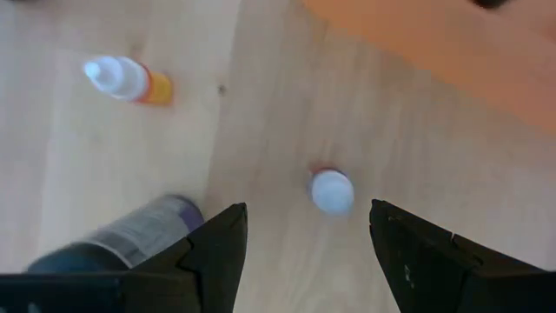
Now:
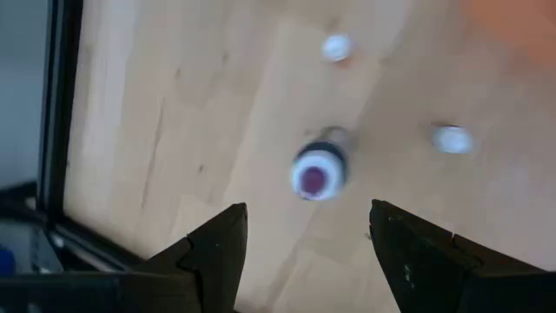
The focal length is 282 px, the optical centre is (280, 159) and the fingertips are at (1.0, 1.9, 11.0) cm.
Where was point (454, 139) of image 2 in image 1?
[338, 190]
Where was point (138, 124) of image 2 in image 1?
out of view
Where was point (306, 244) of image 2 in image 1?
out of view
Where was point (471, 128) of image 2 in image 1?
[354, 175]
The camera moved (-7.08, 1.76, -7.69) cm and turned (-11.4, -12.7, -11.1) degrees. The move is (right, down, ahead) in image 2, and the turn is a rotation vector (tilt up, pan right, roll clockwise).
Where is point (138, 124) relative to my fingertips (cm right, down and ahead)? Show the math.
In image 1: out of view, so can't triangulate
Depth ≈ 31.2 cm
Right of the camera = (x - centre x) · depth / focal length = (138 - 280) · 31.2 / 282 = -15.7 cm
Down from the camera = (y - centre y) · depth / focal length = (124 - 159) · 31.2 / 282 = -3.9 cm
Offset = (right, down, depth) - fingertips = (-15.7, -3.9, 31.2) - (1.0, 1.9, 11.0) = (-16.7, -5.8, 20.2) cm
If I closed now, would that point be between the fingertips? no
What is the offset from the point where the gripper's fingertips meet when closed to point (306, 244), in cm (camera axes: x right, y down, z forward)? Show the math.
In image 1: out of view, so can't triangulate
Depth ≈ 29.0 cm
Right of the camera = (x - centre x) · depth / focal length = (306 - 280) · 29.0 / 282 = 2.7 cm
Down from the camera = (y - centre y) · depth / focal length = (244 - 159) · 29.0 / 282 = 8.7 cm
Offset = (right, down, depth) - fingertips = (2.7, 8.7, 29.0) - (1.0, 1.9, 11.0) = (1.7, 6.8, 18.0) cm
If I closed now, would that point be between the fingertips? no
